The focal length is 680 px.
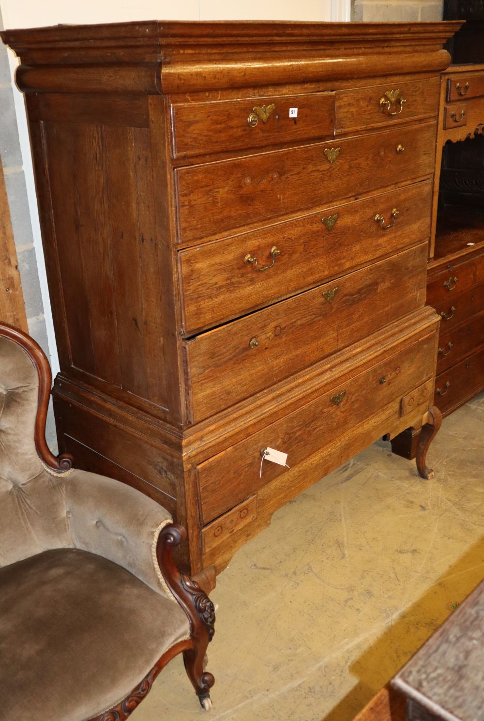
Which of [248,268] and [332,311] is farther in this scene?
[332,311]

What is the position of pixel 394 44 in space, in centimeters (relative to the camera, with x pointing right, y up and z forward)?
(47, 97, 211)

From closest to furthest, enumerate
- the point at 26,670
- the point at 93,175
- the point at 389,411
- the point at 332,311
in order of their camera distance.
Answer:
the point at 26,670 → the point at 93,175 → the point at 332,311 → the point at 389,411

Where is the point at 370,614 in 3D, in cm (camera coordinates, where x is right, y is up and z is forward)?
(43, -84, 227)

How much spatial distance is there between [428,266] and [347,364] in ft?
2.62

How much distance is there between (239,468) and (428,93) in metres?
1.43

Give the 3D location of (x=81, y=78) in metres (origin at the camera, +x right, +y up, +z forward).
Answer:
(-0.40, 0.70, 1.70)

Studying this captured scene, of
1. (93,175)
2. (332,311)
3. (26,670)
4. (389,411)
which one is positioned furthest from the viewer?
(389,411)

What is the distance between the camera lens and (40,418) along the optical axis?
1887mm

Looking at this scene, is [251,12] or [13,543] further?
[251,12]

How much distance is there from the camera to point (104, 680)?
1498 millimetres

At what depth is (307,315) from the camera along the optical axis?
7.03 feet

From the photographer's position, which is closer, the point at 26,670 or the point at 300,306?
the point at 26,670

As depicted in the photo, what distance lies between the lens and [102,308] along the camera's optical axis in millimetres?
1978

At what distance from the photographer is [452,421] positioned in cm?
346

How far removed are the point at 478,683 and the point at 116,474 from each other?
1.31 metres

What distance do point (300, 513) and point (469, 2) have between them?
2566mm

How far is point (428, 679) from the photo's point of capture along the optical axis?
1.09m

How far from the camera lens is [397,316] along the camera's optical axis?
258 centimetres

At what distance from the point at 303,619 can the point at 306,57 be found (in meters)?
1.72

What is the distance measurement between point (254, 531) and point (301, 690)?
1.55ft

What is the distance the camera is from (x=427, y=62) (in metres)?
2.26

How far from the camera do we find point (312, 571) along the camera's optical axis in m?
2.46
